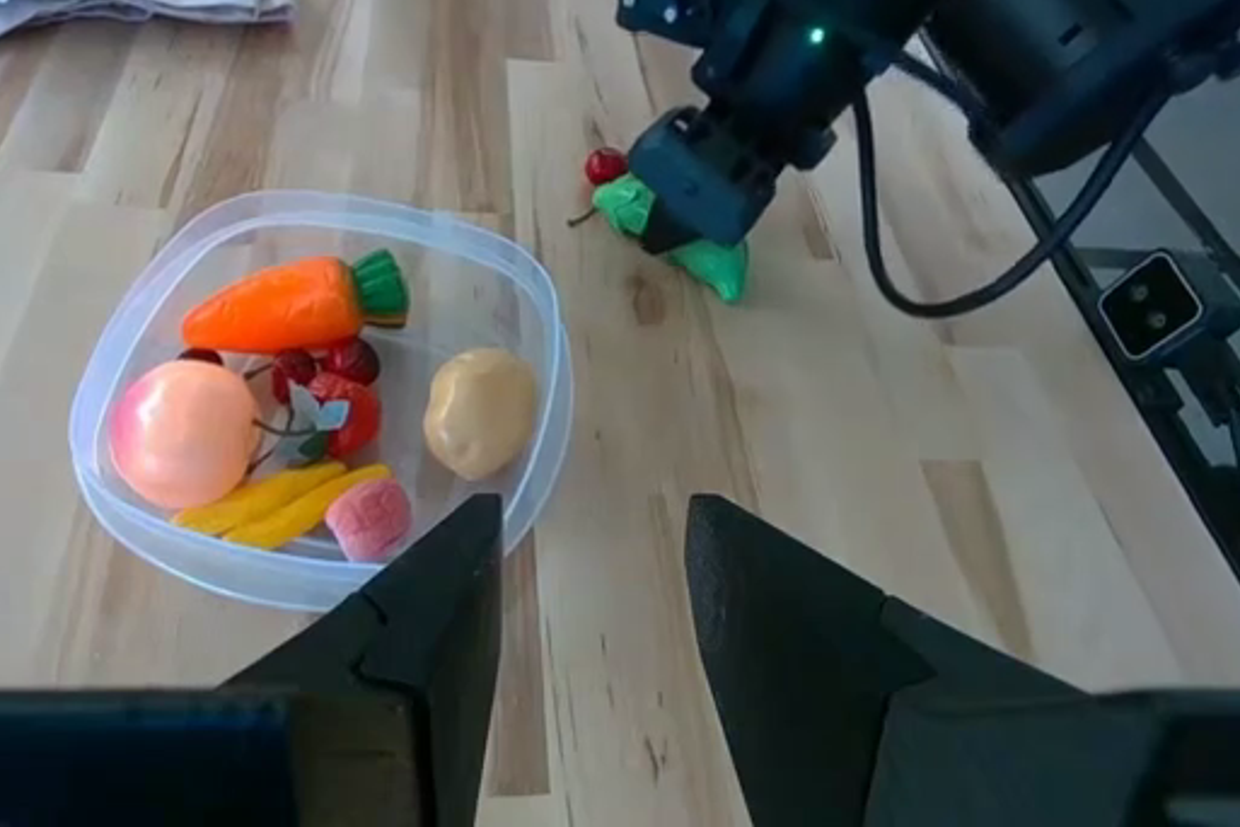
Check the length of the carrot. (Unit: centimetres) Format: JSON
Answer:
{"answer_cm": 9.2}
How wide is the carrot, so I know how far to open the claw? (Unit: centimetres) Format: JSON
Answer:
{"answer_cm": 3.4}
